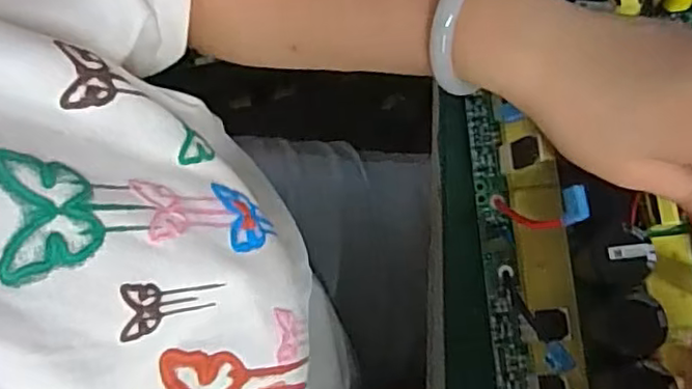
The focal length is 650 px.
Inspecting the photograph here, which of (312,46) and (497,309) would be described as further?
(497,309)

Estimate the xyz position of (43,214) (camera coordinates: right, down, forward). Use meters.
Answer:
(-0.089, 0.006, 0.209)

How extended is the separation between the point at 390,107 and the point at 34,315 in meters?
0.885

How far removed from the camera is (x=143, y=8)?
27.2 cm

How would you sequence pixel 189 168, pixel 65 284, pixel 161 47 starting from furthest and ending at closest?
1. pixel 161 47
2. pixel 189 168
3. pixel 65 284

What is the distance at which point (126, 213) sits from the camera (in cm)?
22.9

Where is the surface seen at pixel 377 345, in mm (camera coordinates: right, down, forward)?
(26, 121, 531)

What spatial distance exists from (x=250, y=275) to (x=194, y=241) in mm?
28

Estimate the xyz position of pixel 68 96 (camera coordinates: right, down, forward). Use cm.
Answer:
(-9.1, -3.3, 22.9)

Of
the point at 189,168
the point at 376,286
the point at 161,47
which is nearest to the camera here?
the point at 189,168

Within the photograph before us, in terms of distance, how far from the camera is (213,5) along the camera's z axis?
313 mm

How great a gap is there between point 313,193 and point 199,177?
0.259 meters

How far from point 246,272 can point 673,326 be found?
0.223m

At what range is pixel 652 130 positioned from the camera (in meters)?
0.235

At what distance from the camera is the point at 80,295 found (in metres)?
0.216

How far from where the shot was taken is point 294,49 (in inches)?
12.57

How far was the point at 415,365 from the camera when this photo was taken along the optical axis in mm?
530

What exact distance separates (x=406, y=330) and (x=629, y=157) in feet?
1.013

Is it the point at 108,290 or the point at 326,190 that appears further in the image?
the point at 326,190

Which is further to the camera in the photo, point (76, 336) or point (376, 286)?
point (376, 286)

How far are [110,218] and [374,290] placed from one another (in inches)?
12.39

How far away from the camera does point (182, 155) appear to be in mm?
262

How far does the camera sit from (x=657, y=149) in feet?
0.786
